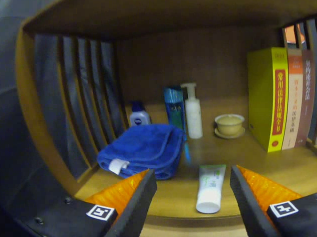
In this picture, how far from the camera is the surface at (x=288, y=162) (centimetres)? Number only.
26.9
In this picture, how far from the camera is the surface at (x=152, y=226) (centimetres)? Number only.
22.3
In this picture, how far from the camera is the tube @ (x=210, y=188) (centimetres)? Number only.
23.4
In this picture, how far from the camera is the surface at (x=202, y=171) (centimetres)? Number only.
29.3
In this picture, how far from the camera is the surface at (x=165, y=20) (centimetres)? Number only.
32.2
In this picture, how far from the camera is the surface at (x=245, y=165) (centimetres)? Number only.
31.1
